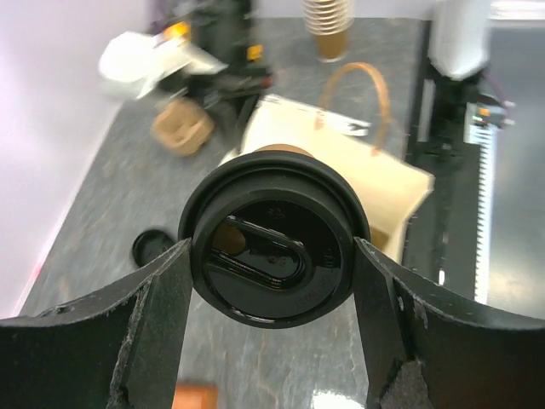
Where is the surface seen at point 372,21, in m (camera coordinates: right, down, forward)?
(0.228, -0.440, 0.793)

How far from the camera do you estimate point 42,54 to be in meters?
0.67

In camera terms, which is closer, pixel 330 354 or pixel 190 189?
pixel 330 354

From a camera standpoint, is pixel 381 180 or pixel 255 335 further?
pixel 255 335

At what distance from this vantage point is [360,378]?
1.706 ft

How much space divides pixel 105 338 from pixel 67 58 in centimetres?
84.4

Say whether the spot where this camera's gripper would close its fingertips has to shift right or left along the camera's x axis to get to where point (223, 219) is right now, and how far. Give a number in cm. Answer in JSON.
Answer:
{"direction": "left", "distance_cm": 2.0}

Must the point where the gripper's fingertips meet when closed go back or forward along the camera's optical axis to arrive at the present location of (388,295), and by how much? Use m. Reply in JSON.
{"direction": "back", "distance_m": 0.049}

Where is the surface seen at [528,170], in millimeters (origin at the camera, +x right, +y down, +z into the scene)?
(445, -62, 586)

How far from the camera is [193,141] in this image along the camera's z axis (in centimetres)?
68.5

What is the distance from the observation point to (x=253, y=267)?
0.15 meters

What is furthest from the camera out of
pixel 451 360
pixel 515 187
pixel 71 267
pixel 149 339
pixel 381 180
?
pixel 71 267

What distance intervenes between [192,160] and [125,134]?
8.34 inches

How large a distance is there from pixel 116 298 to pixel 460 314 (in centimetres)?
8.0

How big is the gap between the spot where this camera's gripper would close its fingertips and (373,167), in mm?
245

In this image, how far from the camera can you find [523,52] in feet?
2.23

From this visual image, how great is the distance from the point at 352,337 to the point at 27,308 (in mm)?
661

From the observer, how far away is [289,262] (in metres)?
0.15

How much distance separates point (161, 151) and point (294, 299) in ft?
2.30

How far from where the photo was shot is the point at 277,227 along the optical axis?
140 millimetres

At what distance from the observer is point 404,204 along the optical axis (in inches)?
13.42

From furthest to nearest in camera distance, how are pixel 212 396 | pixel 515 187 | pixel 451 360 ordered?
1. pixel 515 187
2. pixel 212 396
3. pixel 451 360

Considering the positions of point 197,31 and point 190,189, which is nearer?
point 197,31

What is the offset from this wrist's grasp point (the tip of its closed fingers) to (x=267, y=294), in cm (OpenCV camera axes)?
(-0.3, 2.1, 0.1)

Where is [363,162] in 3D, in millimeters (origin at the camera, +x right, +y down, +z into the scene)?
(94, -48, 367)

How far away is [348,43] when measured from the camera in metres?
0.78

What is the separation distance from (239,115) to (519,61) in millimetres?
656
